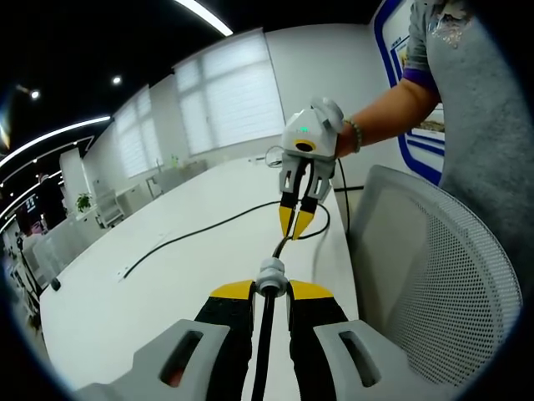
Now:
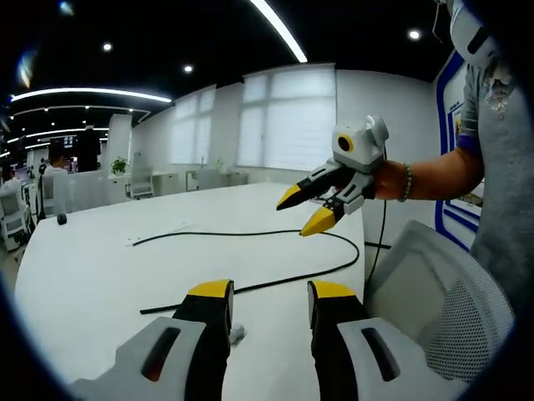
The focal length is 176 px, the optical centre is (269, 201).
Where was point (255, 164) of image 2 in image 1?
[209, 148]
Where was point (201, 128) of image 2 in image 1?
[146, 132]
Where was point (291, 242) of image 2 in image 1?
[265, 215]
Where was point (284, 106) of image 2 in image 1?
[220, 83]
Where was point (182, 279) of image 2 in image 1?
[180, 290]
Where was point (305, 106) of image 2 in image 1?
[242, 76]
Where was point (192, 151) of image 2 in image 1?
[145, 158]
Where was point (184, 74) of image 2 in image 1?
[115, 87]
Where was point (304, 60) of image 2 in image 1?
[230, 33]
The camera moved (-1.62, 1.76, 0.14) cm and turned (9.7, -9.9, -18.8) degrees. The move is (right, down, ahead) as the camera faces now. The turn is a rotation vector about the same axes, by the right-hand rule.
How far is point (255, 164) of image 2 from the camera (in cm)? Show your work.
Same point in image 1: (209, 148)
Lens distortion: small
Corrected for the turn = (209, 148) rotated by (-9.7, 9.9, 18.8) degrees = (256, 170)
Parallax in y = 170 - 164 = 6 px, too small to triangulate
Depth by eye ≈ 291.9 cm
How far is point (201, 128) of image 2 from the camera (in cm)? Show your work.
Same point in image 1: (146, 132)
Lens distortion: too large to triangulate
Depth by eye ≈ 347.3 cm
